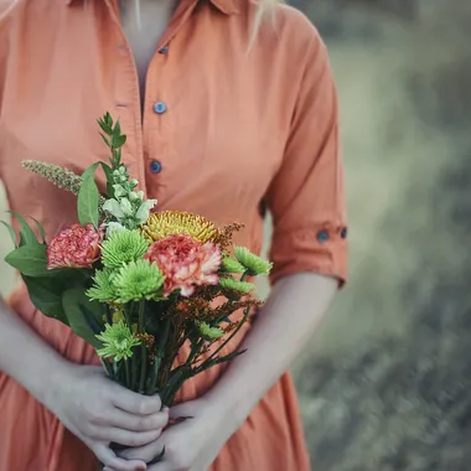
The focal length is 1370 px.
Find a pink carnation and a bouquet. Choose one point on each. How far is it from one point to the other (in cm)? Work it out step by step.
Pink carnation: pixel (185, 263), depth ≈ 128.9 cm
Bouquet: pixel (136, 277), depth ≈ 128.9 cm
Difference across the image ≈ 4.7 cm
Depth difference = 128.9 - 128.9 = 0.0 cm
Straight-line distance = sqrt(difference across the image^2 + depth difference^2) = sqrt(4.7^2 + 0.0^2) = 4.7 cm
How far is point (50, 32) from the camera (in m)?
1.540
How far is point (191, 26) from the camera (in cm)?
154.3
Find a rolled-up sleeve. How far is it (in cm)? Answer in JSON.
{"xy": [310, 180], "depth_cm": 156.1}
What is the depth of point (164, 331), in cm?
137.4
